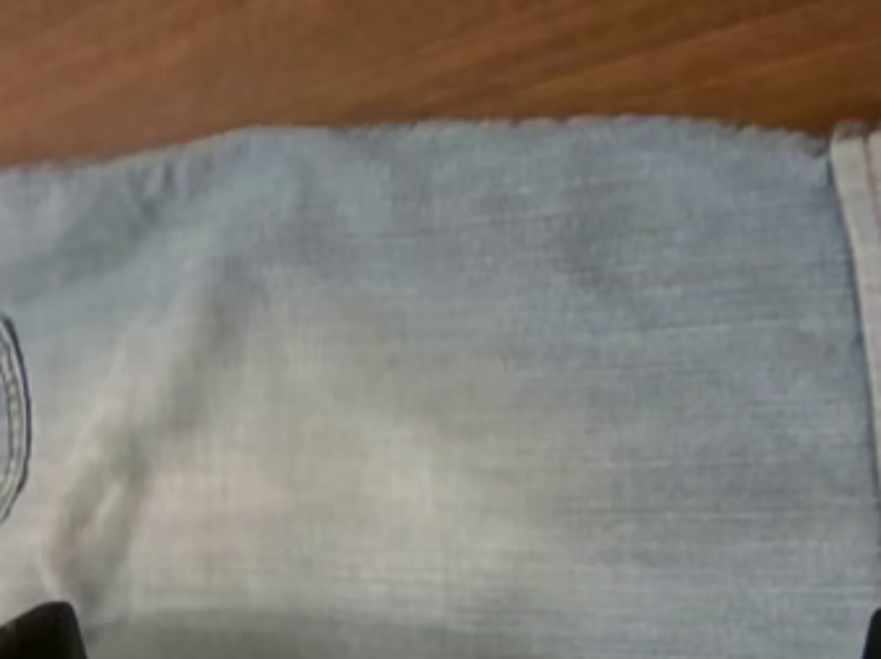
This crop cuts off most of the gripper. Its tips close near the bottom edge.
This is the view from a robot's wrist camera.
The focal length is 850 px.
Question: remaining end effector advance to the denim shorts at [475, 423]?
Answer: Roughly 144 millimeters.

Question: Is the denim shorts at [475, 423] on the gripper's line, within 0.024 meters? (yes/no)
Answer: No

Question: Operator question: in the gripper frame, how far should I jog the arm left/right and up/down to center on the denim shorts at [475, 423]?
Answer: Left: 6 millimeters / down: 55 millimeters.

